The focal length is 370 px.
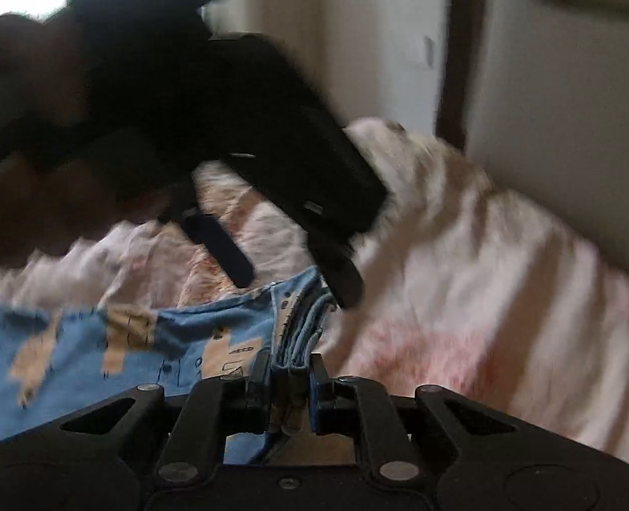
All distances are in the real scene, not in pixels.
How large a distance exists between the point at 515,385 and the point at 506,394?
11mm

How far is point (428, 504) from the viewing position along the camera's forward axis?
1.88 inches

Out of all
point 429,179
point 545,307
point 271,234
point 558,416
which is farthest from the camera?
point 429,179

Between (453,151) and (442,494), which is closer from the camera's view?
(442,494)

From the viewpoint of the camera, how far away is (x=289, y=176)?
13.1 cm

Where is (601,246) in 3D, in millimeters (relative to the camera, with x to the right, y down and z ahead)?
(386, -16, 400)

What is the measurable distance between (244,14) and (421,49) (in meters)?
0.79

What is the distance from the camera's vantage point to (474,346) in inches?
9.24

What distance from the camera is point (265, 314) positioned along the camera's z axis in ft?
0.85

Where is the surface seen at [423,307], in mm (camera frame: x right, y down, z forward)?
(85, 40, 285)

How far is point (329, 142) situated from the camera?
0.13 meters

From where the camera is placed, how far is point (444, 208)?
0.40 meters

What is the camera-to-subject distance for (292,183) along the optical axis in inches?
5.23

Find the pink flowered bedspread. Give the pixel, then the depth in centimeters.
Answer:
[486,278], 29.9 centimeters

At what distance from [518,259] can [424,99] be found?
852 millimetres

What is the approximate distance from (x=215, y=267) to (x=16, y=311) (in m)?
0.19

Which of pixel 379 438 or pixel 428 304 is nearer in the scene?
pixel 379 438

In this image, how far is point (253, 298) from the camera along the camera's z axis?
271mm

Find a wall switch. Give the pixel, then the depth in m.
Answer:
[428, 51], 0.930 m
